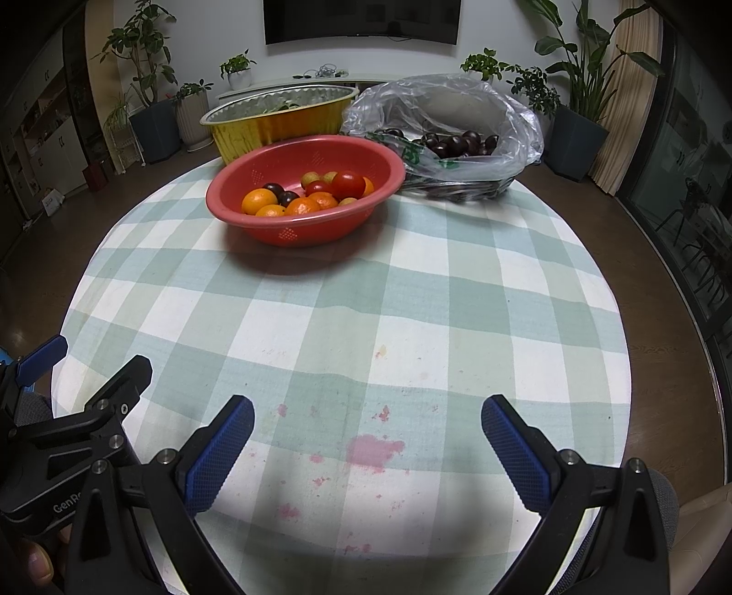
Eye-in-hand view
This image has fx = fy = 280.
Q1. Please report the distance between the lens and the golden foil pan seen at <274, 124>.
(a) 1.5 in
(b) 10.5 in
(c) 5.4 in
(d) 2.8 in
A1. b

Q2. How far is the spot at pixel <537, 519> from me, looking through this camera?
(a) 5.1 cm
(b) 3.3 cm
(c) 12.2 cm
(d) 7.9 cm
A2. c

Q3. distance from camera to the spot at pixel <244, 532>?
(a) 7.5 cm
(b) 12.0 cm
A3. b

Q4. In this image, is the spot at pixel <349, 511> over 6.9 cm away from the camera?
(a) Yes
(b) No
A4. a

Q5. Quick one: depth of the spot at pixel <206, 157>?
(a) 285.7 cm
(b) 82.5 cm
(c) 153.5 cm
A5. c

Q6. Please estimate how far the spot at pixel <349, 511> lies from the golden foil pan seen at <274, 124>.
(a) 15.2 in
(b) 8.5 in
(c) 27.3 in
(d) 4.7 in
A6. a

